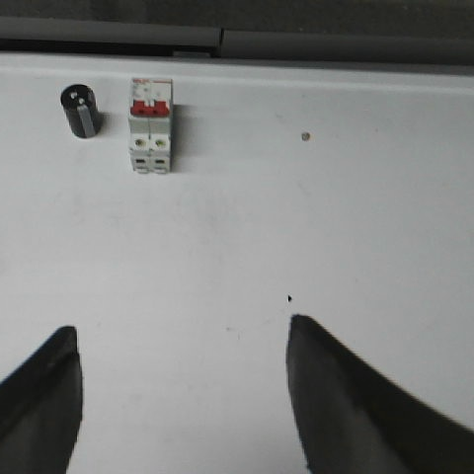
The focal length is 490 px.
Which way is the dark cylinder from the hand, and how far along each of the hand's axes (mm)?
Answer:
95 mm left, 25 mm up, 344 mm forward
